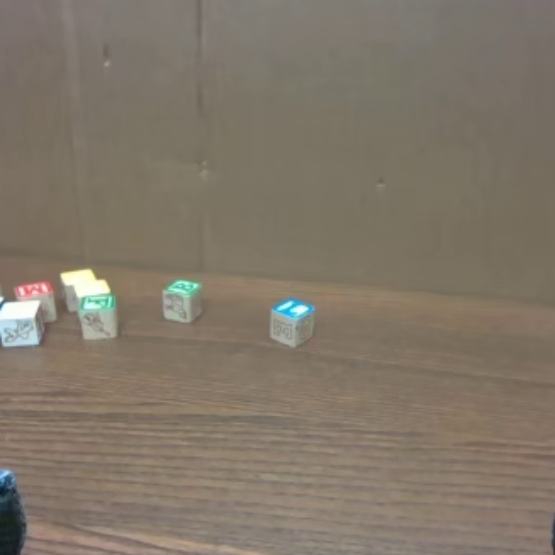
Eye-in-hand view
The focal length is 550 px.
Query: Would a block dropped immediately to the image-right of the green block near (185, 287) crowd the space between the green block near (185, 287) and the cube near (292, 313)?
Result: yes
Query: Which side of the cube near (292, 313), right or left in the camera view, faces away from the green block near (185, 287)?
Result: right
